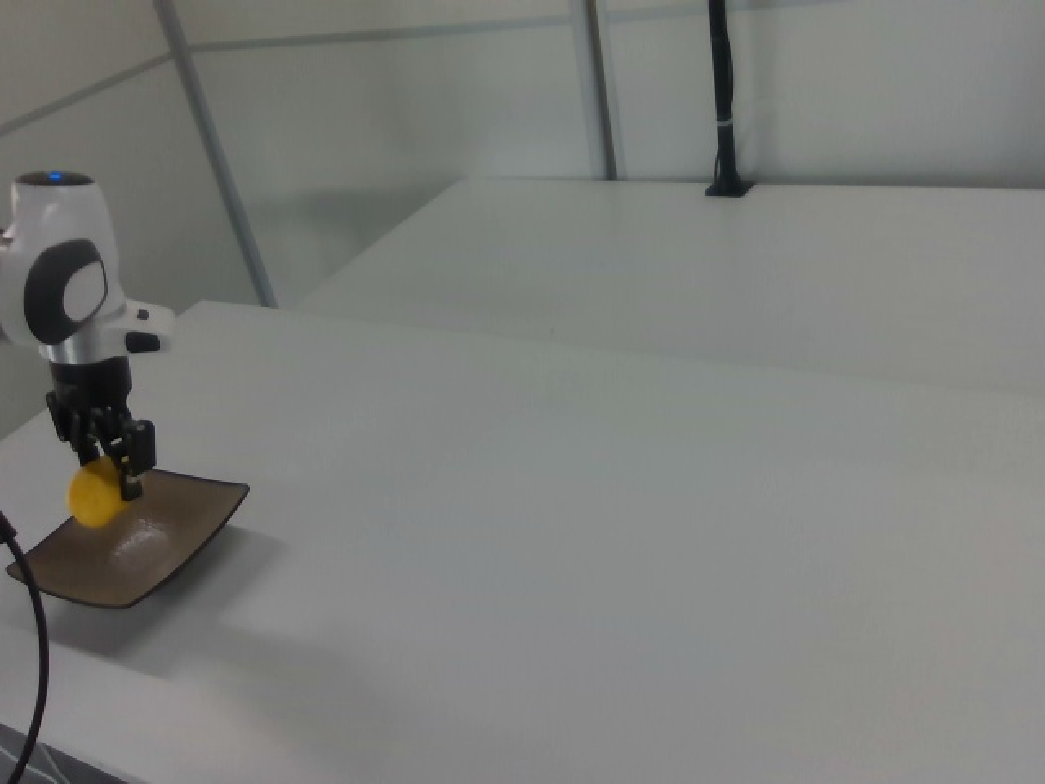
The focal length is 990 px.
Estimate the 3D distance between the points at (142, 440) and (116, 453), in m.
0.040
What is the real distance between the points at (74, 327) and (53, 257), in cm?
6.7
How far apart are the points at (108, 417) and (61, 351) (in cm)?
9.1
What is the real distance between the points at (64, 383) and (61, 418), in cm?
10.0
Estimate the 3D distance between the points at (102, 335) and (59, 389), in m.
0.086
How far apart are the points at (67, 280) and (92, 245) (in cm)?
6.8
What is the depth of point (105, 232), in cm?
95.1
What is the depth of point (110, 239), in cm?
96.1
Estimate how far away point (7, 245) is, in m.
0.860
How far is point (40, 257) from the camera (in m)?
0.857
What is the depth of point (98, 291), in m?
0.921
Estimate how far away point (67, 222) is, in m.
0.902
